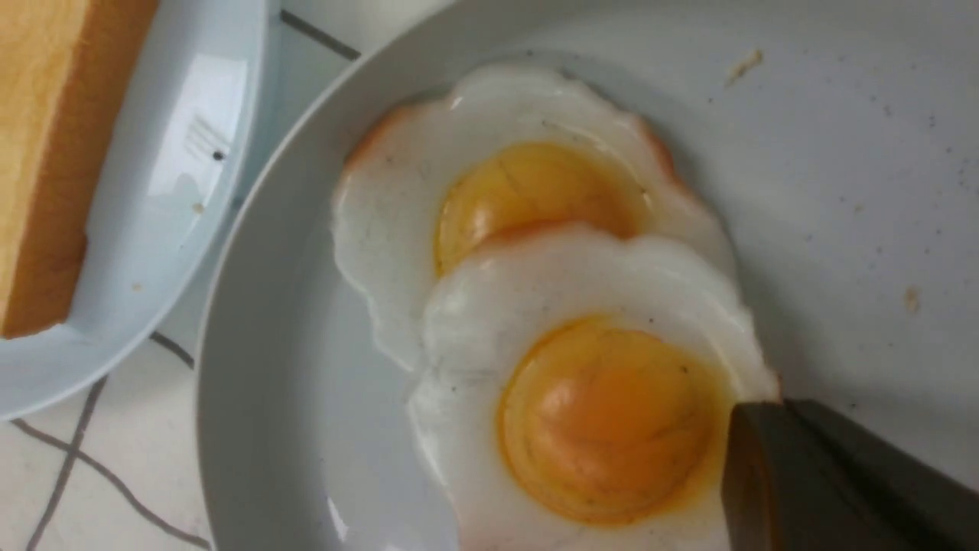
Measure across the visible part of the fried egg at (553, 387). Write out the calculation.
Physical span ≈ 6.9 cm
Endpoints: (414, 387), (778, 387)
Span in pixels = 778 − 414 = 364 px
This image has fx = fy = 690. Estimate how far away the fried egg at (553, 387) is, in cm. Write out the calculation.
Distance = focal length × physical span ÷ span in pixels = 690 × 6.9 ÷ 364 = 13.1 cm
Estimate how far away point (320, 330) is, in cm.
15.4
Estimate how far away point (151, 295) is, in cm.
15.9
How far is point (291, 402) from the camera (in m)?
0.16
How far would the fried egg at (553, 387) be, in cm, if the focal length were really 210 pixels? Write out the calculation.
Distance = focal length × physical span ÷ span in pixels = 210 × 6.9 ÷ 364 = 4.0 cm
